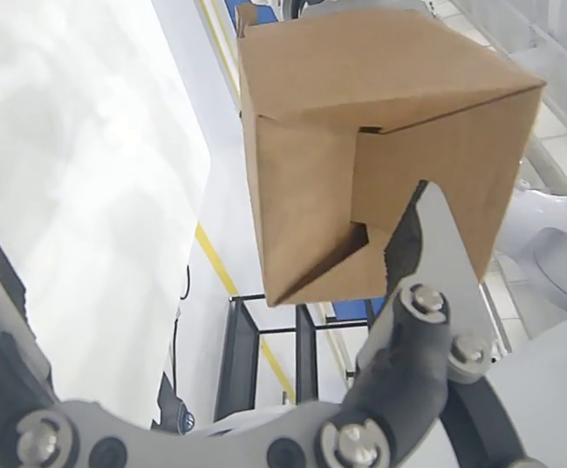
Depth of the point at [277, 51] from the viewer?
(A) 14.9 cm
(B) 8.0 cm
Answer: (A)
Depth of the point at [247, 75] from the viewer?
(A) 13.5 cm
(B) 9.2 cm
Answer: (A)
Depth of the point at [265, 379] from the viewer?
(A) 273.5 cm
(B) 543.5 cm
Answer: (A)
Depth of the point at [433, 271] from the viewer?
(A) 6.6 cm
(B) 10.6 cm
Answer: (B)
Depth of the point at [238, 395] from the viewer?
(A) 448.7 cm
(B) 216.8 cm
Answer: (B)
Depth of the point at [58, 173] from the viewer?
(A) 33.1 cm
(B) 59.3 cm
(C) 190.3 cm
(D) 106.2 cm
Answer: (A)
